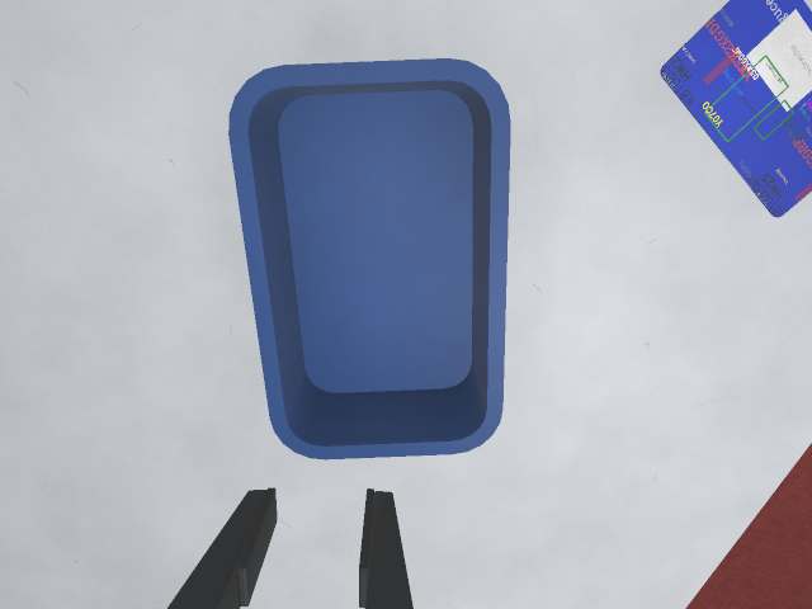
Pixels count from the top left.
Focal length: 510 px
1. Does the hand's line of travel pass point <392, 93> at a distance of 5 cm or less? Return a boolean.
False
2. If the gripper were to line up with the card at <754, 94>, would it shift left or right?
It's right for the card at <754, 94>.
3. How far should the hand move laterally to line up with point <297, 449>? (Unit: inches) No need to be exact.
It comes to 1 in left.
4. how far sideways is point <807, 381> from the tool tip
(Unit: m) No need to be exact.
It's 0.21 m right.
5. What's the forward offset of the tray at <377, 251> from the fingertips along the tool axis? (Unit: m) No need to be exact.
0.15 m in the pointing direction.
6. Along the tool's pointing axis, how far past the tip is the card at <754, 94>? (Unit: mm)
It's 151 mm.
